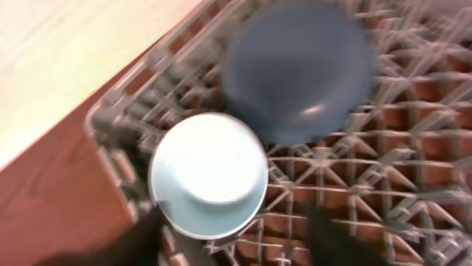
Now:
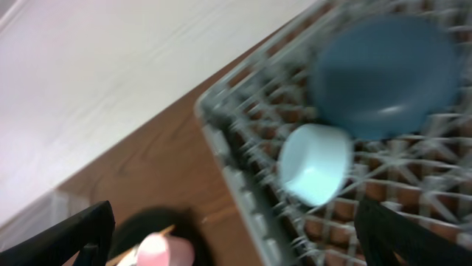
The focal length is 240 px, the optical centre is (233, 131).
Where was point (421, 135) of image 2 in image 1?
[342, 132]
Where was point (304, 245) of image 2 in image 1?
out of view
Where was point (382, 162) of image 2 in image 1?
[308, 166]
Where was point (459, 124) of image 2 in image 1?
[374, 115]
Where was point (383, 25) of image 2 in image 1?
[292, 12]
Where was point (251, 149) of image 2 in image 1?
hidden
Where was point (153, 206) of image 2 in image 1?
[52, 255]
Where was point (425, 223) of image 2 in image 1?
[353, 227]
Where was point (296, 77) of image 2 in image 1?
[207, 76]
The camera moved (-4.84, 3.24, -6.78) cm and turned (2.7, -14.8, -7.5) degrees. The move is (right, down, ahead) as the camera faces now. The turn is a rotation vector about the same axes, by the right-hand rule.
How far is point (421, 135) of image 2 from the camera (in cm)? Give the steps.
Same point in image 1: (342, 132)
Lens distortion: small
Corrected for the turn = (342, 132) rotated by (-2.7, 14.8, 7.5) degrees = (427, 166)
Shift in y = 166 − 135 = 31 px
Pixels from centre = 166 − 131 = 35 px
Depth = (focal length × move down − pixels from centre × move ahead) ÷ shift = (240 × 3.24 − 35 × (-6.78)) ÷ 31 = (777.6 − (-237.3)) ÷ 31 = 1014.9 ÷ 31 = 32.7 cm
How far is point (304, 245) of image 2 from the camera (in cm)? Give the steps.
Same point in image 1: out of view, so can't triangulate
Depth by eye ≈ 36.2 cm
